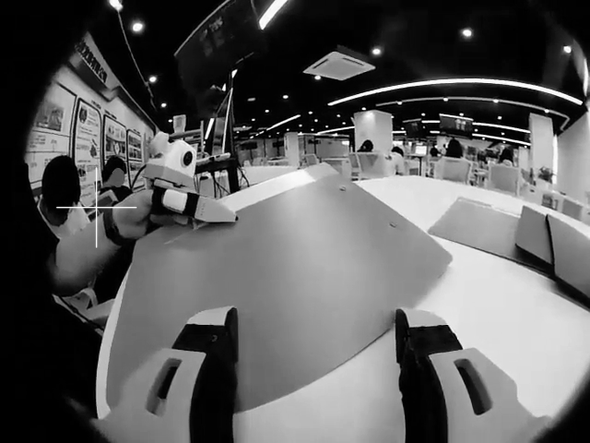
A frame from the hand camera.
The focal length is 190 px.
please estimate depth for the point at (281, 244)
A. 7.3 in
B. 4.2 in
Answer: A
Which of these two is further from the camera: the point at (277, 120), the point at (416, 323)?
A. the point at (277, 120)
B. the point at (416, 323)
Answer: A
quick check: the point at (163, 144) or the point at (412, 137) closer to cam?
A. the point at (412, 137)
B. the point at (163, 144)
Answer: B
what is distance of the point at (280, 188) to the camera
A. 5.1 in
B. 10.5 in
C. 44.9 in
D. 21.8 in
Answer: B
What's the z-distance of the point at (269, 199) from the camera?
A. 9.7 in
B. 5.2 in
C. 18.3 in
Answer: A
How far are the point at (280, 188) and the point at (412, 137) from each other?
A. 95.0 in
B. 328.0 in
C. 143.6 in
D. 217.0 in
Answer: C
